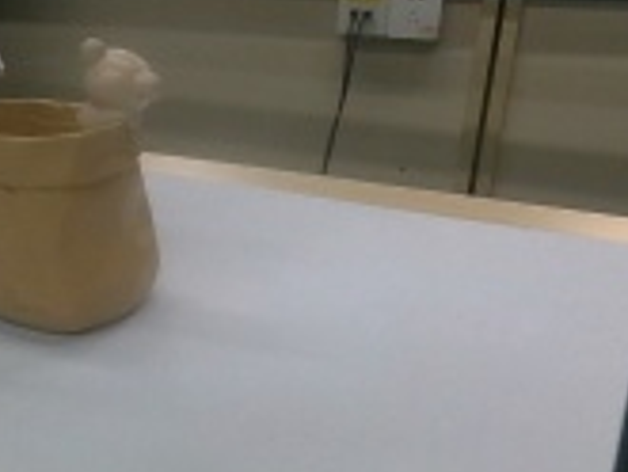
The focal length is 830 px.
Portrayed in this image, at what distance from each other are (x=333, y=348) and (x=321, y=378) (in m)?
0.022

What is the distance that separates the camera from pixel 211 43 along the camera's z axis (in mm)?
1606

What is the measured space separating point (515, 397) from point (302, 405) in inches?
2.85

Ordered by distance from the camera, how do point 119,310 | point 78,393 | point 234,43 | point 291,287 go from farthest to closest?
point 234,43, point 291,287, point 119,310, point 78,393

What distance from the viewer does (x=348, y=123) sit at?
1.596m

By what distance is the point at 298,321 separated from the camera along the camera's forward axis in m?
0.337

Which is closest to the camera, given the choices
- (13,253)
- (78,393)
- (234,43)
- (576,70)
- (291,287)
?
(78,393)

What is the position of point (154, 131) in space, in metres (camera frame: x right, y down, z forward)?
(-0.329, -0.216, 1.698)

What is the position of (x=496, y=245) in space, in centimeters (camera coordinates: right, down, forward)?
(8.5, 0.6, 42.6)

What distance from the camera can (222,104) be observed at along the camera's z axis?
64.74 inches

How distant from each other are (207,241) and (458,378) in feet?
0.506

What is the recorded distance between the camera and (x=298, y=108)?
1608 millimetres

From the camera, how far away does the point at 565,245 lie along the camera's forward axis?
16.96 inches

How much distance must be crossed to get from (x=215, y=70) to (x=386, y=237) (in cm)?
125.8

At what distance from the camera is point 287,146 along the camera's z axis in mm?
1639

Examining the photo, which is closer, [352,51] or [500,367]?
[500,367]

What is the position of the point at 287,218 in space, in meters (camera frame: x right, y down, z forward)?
(-0.016, -0.009, 0.446)

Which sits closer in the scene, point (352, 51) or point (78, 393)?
point (78, 393)

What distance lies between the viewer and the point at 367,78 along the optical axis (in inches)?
61.45

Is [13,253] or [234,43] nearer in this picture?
[13,253]

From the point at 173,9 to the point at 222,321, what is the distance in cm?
137.3

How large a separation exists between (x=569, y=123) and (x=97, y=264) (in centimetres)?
132.4

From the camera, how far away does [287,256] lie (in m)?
0.399
